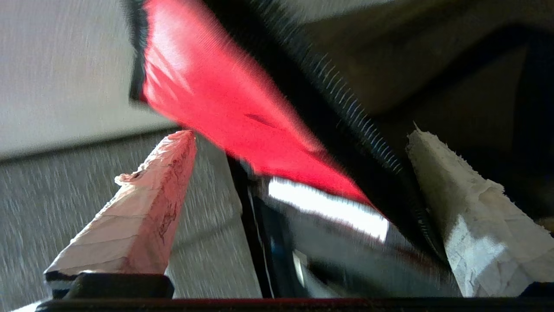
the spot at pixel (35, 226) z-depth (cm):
52.0
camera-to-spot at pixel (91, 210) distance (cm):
55.8
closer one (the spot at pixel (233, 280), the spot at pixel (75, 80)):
spot at pixel (75, 80)
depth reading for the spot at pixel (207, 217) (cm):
65.4
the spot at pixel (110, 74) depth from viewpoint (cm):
28.1
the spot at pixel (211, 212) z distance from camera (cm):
65.9
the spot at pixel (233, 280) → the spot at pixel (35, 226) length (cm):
42.9
